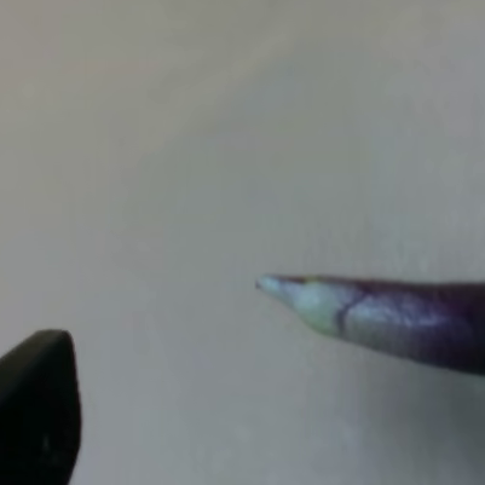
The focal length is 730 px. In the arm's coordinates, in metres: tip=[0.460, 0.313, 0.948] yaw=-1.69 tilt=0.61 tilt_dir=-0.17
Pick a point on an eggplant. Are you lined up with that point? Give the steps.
Eggplant: at (463, 323)
Going straight down, the gripper lands at: (294, 362)
Error right in the image ≈ 0.064 m
Error up in the image ≈ 0.014 m
Image right, in the arm's axes = (cos(yaw), sin(yaw)) = (cos(-1.69), sin(-1.69)) = (-0.119, -0.993)
Image up, in the arm's axes = (-sin(yaw), cos(yaw)) = (0.993, -0.119)
Move = error right × image right + error up × image up = 0.064 × (-0.119, -0.993) + 0.014 × (0.993, -0.119) = (0.006, -0.065) m
Goal = tip + move = (0.460, 0.313) + (0.006, -0.065) = (0.466, 0.248) m
Distance to move = √(0.006² + (-0.065)²) = 0.065 m
Lined up (within 0.02 m)? 0.065 ≥ 0.02, so no
